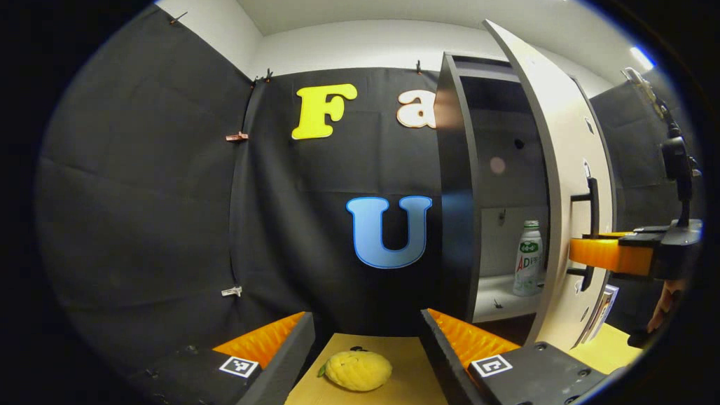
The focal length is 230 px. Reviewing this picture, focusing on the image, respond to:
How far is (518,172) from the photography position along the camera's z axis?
56.4 cm

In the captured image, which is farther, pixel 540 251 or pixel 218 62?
pixel 218 62

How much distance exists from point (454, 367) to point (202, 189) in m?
0.84

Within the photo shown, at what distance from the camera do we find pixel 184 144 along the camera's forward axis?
0.55m

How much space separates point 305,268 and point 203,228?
42.2 cm

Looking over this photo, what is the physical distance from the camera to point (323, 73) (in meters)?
0.88

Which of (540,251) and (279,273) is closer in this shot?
(540,251)

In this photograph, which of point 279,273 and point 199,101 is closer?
point 199,101

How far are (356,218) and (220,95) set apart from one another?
79.9cm

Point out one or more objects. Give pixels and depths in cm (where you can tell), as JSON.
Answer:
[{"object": "cabinet", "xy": [454, 191], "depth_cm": 47.1}, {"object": "bottle", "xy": [527, 258], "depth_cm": 37.8}, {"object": "handle", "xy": [592, 230]}]

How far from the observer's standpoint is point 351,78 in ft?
2.86

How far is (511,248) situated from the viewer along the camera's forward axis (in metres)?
0.55

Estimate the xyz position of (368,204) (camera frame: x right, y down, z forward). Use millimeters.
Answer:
(29, 7, 803)

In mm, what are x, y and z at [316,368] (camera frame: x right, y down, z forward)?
(-137, 575, 495)

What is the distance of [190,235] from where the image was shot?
0.57m

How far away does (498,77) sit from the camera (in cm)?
35.2

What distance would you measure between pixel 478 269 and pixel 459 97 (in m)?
0.35

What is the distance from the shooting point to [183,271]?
0.52m
